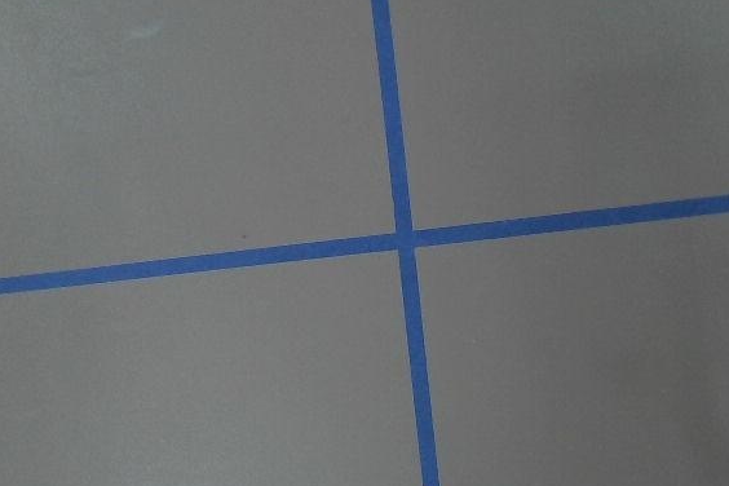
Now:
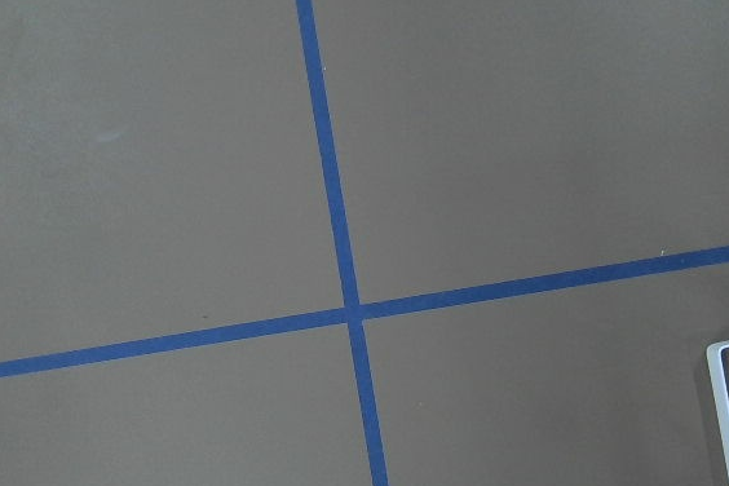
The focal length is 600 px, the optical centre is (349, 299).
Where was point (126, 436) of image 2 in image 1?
[155, 359]
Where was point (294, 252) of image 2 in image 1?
[343, 170]
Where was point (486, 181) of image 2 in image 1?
[562, 99]
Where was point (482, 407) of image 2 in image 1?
[539, 348]
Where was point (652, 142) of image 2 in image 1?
out of view
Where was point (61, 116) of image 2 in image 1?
[93, 7]
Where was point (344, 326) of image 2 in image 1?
[395, 253]
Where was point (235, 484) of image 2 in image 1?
[270, 415]
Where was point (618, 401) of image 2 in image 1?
[688, 348]
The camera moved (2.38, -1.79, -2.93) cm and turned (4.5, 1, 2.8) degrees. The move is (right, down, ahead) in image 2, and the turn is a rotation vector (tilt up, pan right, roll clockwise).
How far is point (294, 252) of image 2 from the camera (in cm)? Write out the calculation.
Match in image 1: (343, 170)
Lens distortion: small
With the camera's turn undone = (343, 170) rotated by (-4.5, -1, -2.8) degrees = (328, 219)
Parallax in x = 328 - 294 = 34 px
Pixels from centre = 328 - 349 = -21 px
Depth = (focal length * move right - pixels from centre * move ahead) / parallax = (600 * 2.38 - (-21) * (-2.93)) / 34 = (1428 - 61.53) / 34 = 1366.47 / 34 = 40.2 cm
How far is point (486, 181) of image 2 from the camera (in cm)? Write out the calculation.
Match in image 1: (562, 99)
Lens distortion: small
With the camera's turn undone = (562, 99) rotated by (-4.5, -1, -2.8) degrees = (537, 142)
Parallax in x = 537 - 486 = 51 px
Pixels from centre = 537 - 349 = 188 px
Depth = (focal length * move right - pixels from centre * move ahead) / parallax = (600 * 2.38 - 188 * (-2.93)) / 51 = (1428 - (-550.84)) / 51 = 1978.84 / 51 = 38.8 cm
